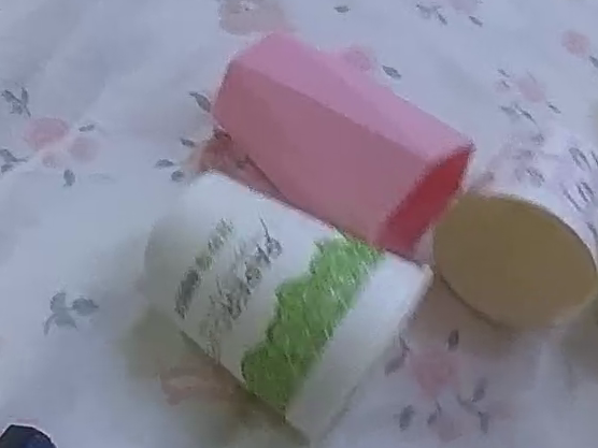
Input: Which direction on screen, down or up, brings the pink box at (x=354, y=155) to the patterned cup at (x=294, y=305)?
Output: down
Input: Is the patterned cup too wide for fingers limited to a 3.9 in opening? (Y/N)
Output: N.
